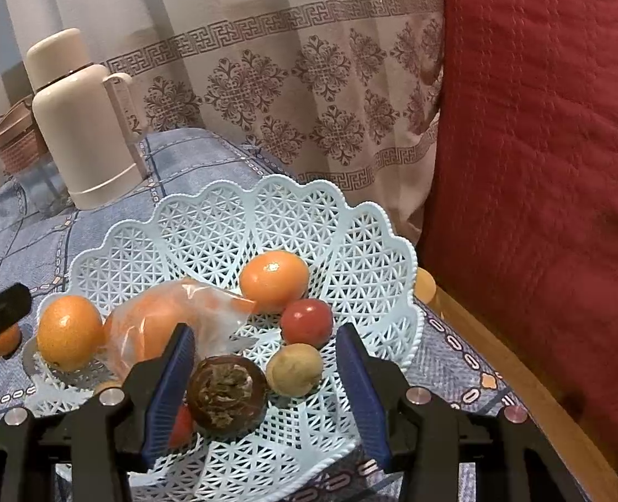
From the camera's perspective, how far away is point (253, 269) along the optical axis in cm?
19.9

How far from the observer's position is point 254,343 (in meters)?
0.193

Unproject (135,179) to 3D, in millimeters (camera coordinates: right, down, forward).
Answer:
(-236, -99, 414)

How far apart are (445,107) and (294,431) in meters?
0.998

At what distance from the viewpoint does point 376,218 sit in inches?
7.27

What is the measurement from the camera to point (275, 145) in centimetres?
75.7

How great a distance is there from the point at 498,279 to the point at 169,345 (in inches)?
38.50

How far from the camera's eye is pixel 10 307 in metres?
0.119

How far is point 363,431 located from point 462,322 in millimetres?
1057

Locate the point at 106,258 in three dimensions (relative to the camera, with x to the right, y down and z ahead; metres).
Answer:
(-0.143, 0.006, 0.210)

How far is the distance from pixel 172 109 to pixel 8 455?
2.282 feet

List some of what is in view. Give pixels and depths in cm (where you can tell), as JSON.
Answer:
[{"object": "quilt", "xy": [559, 106]}, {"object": "basket", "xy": [244, 222], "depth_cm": 24.4}]

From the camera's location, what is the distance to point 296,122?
29.47 inches

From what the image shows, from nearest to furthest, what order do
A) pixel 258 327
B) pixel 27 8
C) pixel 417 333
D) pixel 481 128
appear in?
pixel 417 333, pixel 258 327, pixel 27 8, pixel 481 128

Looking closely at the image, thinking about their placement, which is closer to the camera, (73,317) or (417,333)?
(417,333)

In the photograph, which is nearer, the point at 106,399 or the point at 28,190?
the point at 106,399

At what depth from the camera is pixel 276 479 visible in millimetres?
101

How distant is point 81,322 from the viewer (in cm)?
14.2
